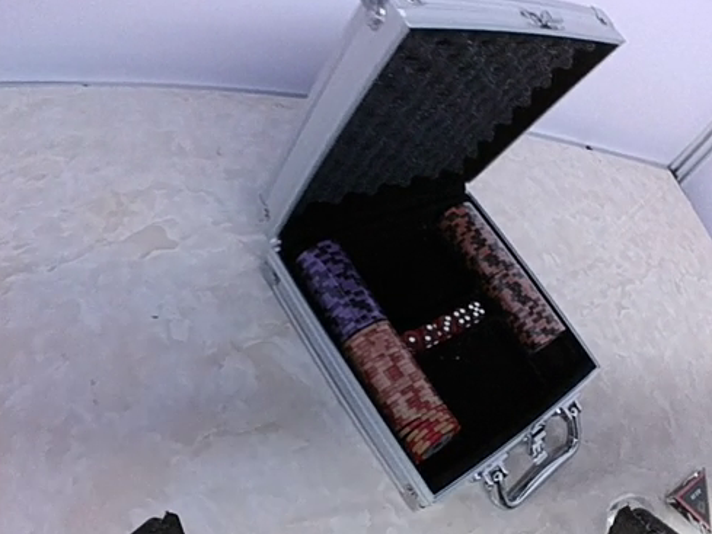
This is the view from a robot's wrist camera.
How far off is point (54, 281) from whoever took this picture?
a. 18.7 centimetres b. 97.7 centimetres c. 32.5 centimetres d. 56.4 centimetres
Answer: c
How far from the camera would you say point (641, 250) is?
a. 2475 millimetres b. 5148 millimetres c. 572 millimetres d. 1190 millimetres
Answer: c
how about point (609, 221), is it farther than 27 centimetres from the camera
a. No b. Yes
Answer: b
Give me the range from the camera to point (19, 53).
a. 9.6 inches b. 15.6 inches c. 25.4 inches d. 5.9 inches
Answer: b
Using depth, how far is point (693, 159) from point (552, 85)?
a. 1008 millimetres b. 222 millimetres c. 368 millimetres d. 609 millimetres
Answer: d
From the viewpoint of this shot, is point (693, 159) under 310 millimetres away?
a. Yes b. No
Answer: b
